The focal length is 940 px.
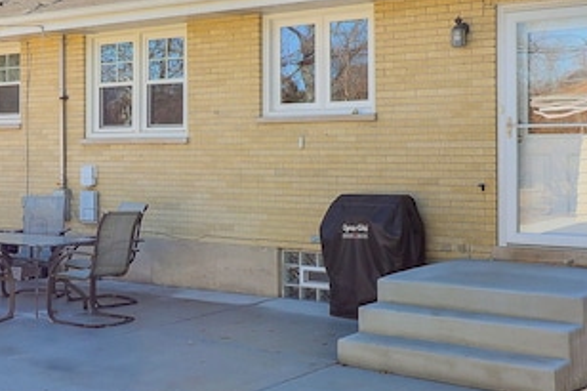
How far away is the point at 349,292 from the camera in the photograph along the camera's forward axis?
9.22 meters

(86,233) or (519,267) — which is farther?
(86,233)

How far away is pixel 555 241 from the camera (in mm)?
8901

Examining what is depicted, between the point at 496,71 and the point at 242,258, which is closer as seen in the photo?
the point at 496,71

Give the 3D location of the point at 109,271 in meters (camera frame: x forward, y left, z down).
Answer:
(9.25, 1.83, 0.76)

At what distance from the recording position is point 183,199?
36.6 ft

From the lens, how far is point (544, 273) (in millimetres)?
8166

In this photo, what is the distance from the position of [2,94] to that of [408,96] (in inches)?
249

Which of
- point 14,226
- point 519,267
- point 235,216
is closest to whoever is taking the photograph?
point 519,267

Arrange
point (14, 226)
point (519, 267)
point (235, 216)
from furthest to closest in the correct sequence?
point (14, 226)
point (235, 216)
point (519, 267)

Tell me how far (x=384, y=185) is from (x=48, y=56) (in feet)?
17.2

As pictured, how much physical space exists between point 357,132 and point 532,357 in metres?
3.68

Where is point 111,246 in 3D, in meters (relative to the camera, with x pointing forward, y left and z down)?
(9.17, 1.79, 0.51)

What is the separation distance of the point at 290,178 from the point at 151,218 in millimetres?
2095

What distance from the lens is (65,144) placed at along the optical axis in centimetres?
1217

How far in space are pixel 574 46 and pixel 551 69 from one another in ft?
0.90

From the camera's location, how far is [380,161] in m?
9.72

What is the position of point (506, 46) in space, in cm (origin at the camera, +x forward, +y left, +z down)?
(903, -195, -138)

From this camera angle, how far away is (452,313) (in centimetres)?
739

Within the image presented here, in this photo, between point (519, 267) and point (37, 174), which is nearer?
point (519, 267)

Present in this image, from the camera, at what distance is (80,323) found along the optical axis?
28.8 feet

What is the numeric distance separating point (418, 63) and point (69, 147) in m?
4.99

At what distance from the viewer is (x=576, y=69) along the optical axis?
28.8 ft
